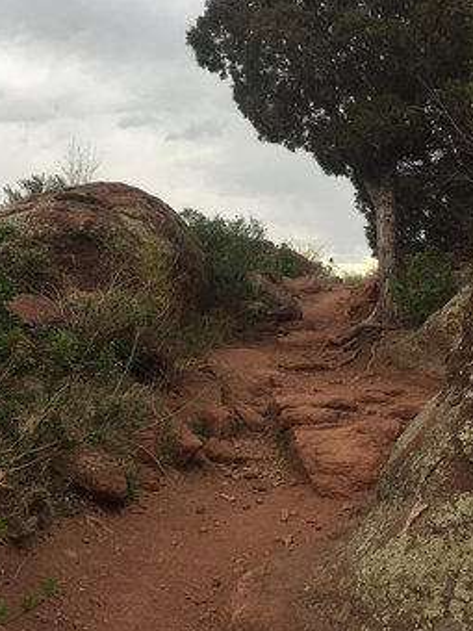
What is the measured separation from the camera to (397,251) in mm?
15916

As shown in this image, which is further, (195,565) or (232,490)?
(232,490)

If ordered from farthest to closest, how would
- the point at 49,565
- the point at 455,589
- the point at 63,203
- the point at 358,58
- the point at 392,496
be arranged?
the point at 358,58 > the point at 63,203 > the point at 49,565 > the point at 392,496 > the point at 455,589

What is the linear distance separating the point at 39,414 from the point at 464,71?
10.6m

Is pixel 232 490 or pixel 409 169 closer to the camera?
pixel 232 490

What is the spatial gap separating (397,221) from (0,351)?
1126 cm

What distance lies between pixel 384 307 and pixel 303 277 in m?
7.72

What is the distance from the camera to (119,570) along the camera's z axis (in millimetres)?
5686

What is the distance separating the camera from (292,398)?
938 cm

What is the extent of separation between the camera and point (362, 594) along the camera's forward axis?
410cm

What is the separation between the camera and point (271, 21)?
1545cm

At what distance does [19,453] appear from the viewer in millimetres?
5753

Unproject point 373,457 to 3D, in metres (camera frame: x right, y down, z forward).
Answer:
(1.06, 1.09, 7.12)

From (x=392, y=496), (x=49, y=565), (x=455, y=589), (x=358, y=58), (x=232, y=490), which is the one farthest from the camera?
(x=358, y=58)

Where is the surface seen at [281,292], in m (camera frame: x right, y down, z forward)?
(0.83, -0.44, 17.05)

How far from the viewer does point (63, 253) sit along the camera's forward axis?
36.7 feet

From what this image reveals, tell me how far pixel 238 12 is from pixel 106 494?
1307 cm

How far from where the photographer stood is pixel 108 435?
7099 mm

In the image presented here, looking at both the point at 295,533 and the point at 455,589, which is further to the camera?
the point at 295,533

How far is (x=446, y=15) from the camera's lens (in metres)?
14.0

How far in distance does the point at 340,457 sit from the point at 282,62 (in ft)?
33.0

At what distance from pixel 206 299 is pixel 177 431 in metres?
6.21

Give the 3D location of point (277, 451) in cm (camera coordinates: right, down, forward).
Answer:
(36, 120, 821)
